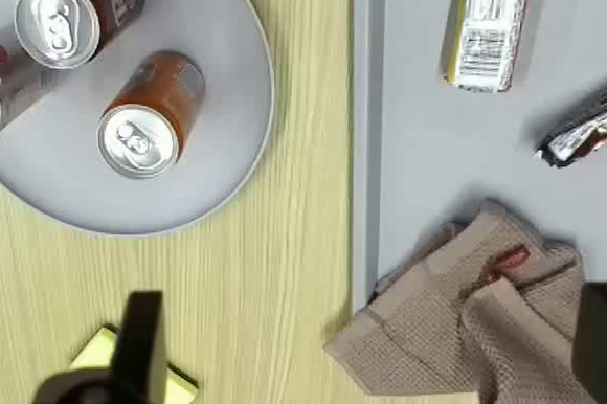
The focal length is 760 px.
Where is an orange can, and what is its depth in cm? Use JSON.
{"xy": [149, 117], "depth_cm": 48.3}
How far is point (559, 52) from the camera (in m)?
0.518
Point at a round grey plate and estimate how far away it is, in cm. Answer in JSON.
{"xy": [200, 18], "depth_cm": 54.9}
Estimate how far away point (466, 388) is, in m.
0.635
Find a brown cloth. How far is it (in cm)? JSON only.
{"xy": [400, 351], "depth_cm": 63.7}
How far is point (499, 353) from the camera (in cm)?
56.7
